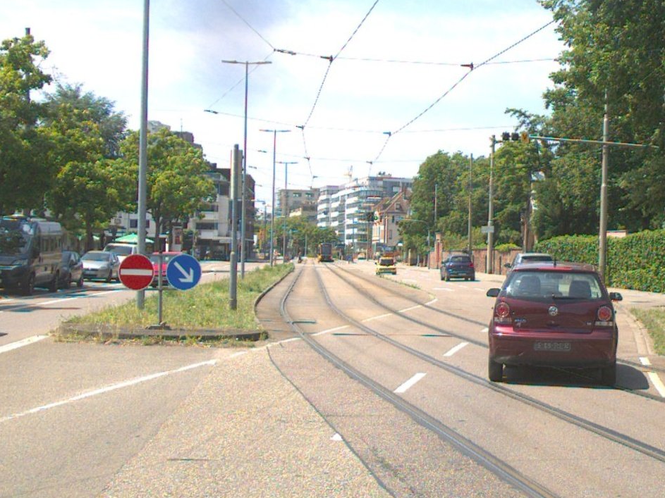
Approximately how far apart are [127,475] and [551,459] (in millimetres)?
3107

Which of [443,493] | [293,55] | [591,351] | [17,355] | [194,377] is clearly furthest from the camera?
[293,55]

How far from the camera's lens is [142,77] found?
22.8 metres

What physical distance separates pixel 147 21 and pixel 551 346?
1281 cm

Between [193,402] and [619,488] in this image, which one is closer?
[619,488]

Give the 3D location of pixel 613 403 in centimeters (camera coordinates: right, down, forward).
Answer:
(296, 155, 1177)

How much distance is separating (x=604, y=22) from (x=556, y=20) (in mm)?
4307

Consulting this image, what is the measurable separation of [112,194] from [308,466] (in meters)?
62.6

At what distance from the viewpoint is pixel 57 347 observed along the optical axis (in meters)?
17.7

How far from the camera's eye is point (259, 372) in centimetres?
1458

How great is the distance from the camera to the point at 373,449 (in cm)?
904

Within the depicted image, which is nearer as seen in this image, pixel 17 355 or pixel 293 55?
pixel 17 355

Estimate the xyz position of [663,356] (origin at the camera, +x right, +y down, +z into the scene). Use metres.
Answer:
(5.20, 1.61, 17.52)

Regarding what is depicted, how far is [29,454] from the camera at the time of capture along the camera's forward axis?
846 cm

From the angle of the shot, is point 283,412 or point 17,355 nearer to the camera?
point 283,412

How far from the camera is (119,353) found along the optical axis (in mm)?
16936

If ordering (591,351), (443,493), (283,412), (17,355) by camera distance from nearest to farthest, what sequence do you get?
(443,493) → (283,412) → (591,351) → (17,355)

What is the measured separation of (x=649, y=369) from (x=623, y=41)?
2105 centimetres

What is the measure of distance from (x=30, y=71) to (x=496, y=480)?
140ft

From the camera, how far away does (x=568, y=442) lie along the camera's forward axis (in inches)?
365

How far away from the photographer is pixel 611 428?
10100mm

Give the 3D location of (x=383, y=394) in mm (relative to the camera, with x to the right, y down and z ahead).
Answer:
(565, 1523, 12443)

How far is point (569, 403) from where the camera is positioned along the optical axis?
464 inches
